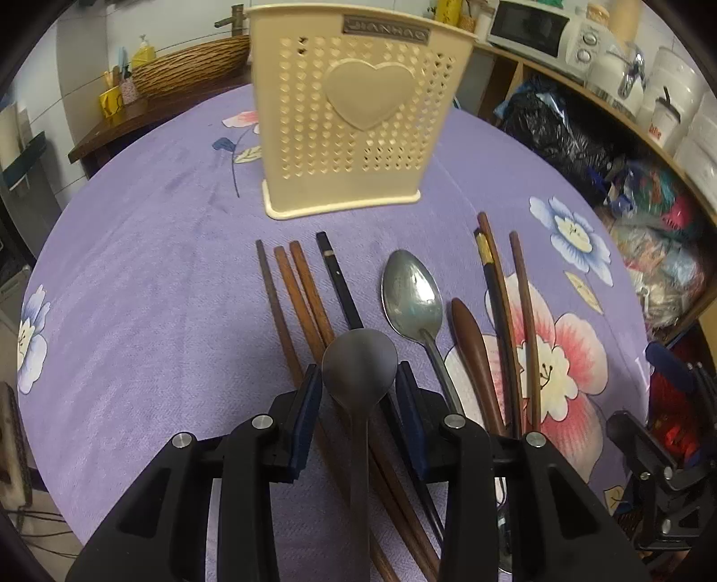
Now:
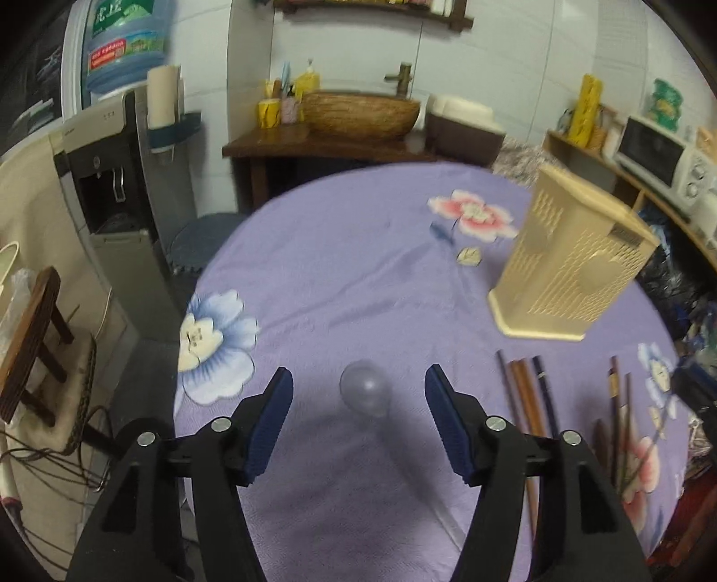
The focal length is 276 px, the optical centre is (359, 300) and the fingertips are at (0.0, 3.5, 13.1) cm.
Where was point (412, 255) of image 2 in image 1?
[182, 177]
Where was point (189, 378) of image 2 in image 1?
[20, 375]
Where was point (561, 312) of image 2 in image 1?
[345, 165]
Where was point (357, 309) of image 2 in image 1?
[110, 252]
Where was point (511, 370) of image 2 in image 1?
[276, 258]
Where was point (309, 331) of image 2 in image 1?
[77, 291]
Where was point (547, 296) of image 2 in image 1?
[297, 147]
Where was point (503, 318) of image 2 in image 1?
[270, 201]
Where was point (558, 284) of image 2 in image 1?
[301, 126]
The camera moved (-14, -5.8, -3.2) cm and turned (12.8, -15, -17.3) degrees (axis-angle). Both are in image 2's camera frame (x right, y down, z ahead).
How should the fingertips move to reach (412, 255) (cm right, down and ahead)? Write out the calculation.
In image 1: (182, 177)
Lens distortion: too large to triangulate
Depth ≈ 31.1 cm
Right of the camera ≈ 6.1 cm
Down from the camera ≈ -5.2 cm
Offset = (right, down, depth) − fingertips = (6.1, -5.2, 31.1) − (0.0, 3.5, 13.1) = (6.1, -8.7, 18.0) cm
Is that point where the fingertips would close? no
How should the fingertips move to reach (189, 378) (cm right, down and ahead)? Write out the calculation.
In image 1: (20, 375)
Lens distortion: too large to triangulate
Depth ≈ 17.8 cm
Right of the camera ≈ -13.2 cm
Down from the camera ≈ 6.1 cm
Offset = (right, down, depth) − fingertips = (-13.2, 6.1, 17.8) − (0.0, 3.5, 13.1) = (-13.2, 2.6, 4.7) cm
Is that point where the fingertips would close? no
